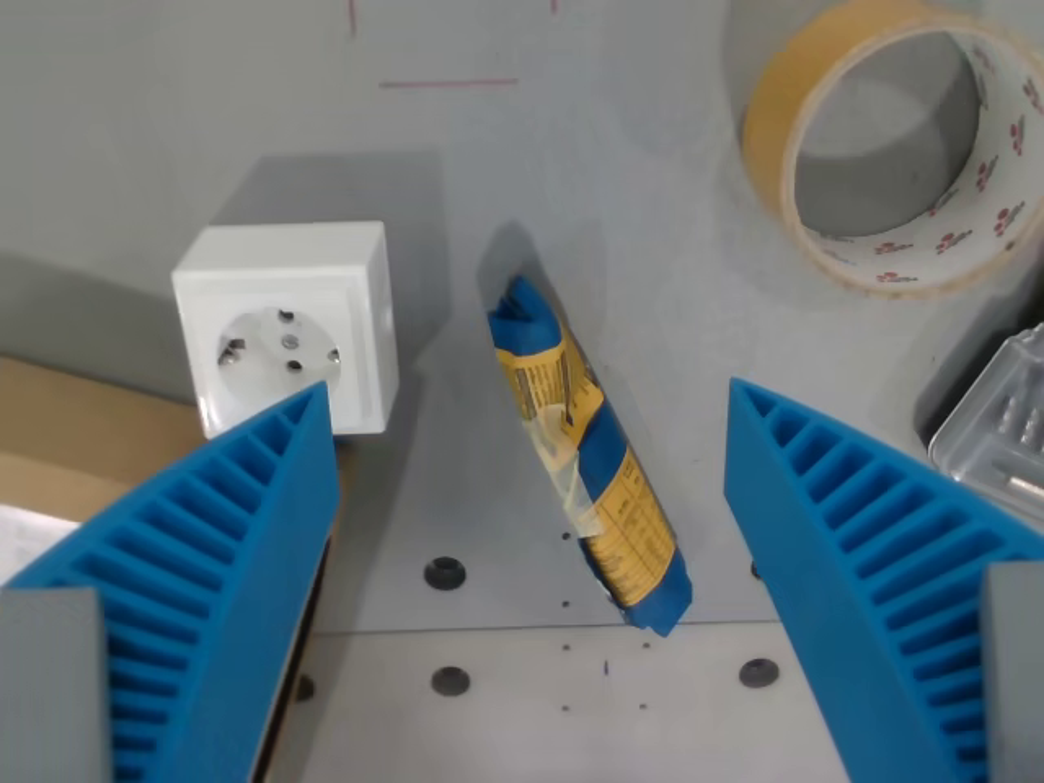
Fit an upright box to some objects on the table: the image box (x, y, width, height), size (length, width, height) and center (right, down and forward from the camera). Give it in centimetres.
- white power socket: [173, 222, 225, 215]; [6.4, 6.0, 4.7]; [-7.7, -2.4, 34.0] cm
- blue yellow wrapped package: [488, 277, 204, 359]; [14.8, 3.1, 3.7]; [2.7, 2.6, 37.4] cm

